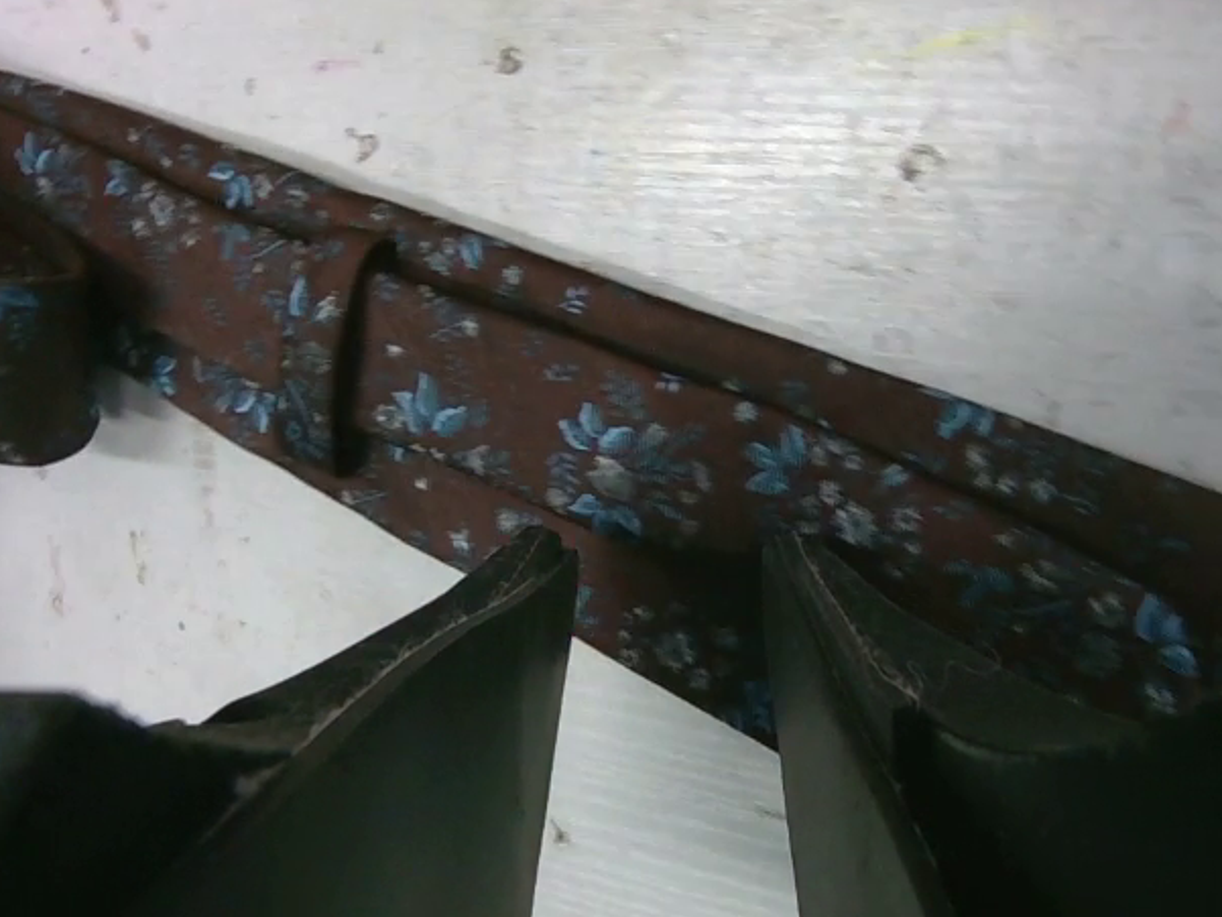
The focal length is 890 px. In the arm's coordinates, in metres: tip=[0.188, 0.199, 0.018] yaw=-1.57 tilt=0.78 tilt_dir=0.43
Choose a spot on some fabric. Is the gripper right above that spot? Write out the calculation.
Fabric: at (489, 395)
Going straight down, the gripper lands at: (672, 538)
Gap right in the image ~ -0.036 m
Gap up in the image ~ 0.023 m
Image right, in the arm's axes = (cos(yaw), sin(yaw)) = (cos(-1.57), sin(-1.57)) = (0.001, -1.000)
Image up, in the arm's axes = (-sin(yaw), cos(yaw)) = (1.000, 0.001)
Move = gap right * image right + gap up * image up = -0.036 * (0.001, -1.000) + 0.023 * (1.000, 0.001) = (0.023, 0.036) m
New position = tip + move = (0.188, 0.199) + (0.023, 0.036) = (0.211, 0.235) m
Length of the move = sqrt(0.023**2 + 0.036**2) = 0.043 m
Lined up (within 0.02 m)? 0.043 >= 0.02, so no
